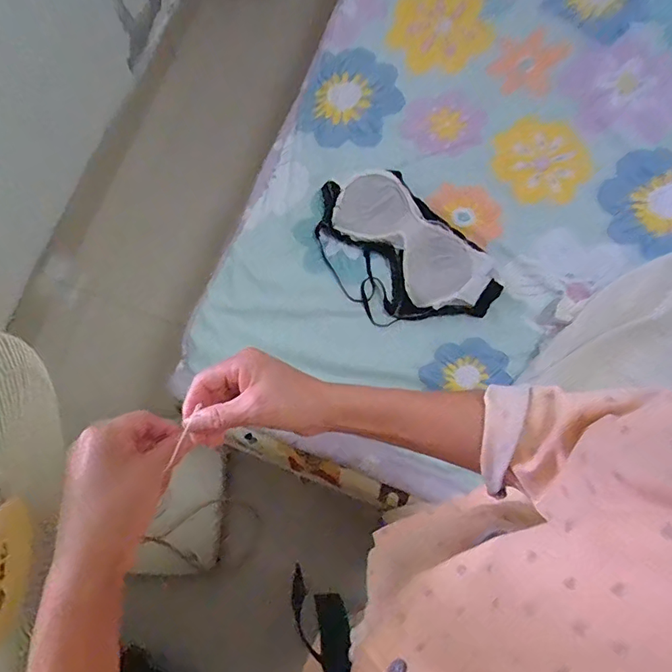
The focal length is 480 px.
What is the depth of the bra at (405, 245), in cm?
81.2
